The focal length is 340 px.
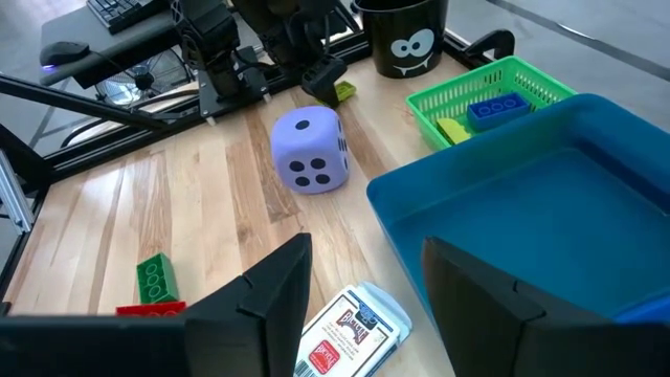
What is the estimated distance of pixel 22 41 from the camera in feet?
10.316

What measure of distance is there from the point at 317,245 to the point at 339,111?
0.244 meters

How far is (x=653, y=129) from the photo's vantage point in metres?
0.292

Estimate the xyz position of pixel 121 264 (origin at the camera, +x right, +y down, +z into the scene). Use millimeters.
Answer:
(-272, 95, 431)

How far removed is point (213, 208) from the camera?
458mm

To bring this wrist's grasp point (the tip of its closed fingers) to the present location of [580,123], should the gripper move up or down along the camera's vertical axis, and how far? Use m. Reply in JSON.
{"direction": "up", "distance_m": 0.089}

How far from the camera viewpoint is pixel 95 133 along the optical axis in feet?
2.201

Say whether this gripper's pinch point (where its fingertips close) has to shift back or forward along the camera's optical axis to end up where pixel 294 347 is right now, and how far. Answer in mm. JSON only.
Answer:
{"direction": "back", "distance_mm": 25}

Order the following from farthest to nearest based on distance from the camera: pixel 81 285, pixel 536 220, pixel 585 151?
pixel 81 285
pixel 585 151
pixel 536 220

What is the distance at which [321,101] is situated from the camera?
502mm

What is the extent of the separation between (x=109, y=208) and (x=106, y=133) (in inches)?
7.96

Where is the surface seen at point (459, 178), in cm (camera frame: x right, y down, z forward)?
(13.3, -1.2, 36.3)

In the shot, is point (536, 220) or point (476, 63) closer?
point (536, 220)

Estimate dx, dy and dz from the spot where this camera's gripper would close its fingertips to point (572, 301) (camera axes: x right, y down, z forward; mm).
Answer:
(186, 74, 171)

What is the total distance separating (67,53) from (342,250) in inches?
33.74

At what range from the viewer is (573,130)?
363mm

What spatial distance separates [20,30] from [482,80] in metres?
4.600

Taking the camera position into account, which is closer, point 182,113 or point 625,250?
point 625,250

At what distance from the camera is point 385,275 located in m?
0.336

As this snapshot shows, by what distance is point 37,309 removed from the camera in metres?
0.414

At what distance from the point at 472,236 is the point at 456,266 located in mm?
281

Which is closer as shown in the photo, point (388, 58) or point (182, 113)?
point (388, 58)

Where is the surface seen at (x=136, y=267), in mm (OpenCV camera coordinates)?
(-248, 97, 422)

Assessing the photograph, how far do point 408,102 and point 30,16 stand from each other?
188.28 inches

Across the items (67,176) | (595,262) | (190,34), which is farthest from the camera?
(67,176)

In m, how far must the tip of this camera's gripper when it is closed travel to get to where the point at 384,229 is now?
0.195

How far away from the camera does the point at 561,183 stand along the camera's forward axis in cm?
35.3
